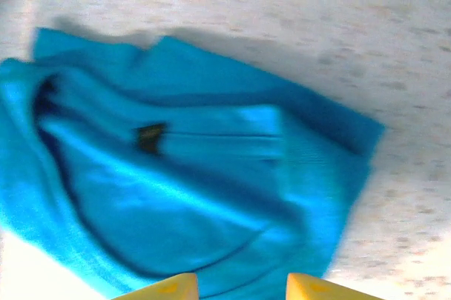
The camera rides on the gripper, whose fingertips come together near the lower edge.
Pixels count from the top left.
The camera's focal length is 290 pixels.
In this image, how far are the gripper's fingertips from the blue cloth at (248,188)? No need to be exact.
5 cm
